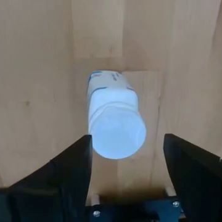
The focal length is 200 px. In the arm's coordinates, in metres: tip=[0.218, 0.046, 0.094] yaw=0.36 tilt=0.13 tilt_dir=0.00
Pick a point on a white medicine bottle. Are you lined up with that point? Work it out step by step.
White medicine bottle: at (115, 117)
Where the gripper would land: (124, 124)
Error right in the image ≈ -0.005 m
Error up in the image ≈ 0.005 m
Image right, in the arm's axes = (cos(yaw), sin(yaw)) = (cos(0.36), sin(0.36)) = (0.936, 0.352)
Image up, in the arm's axes = (-sin(yaw), cos(yaw)) = (-0.352, 0.936)
Move = error right · image right + error up · image up = -0.005 · (0.936, 0.352) + 0.005 · (-0.352, 0.936) = (-0.006, 0.003) m
Target = tip + move = (0.218, 0.046) + (-0.006, 0.003) = (0.212, 0.049) m
Distance to move = √((-0.006)² + 0.003²) = 0.007 m
Lined up (within 0.02 m)? 0.007 < 0.02, so yes
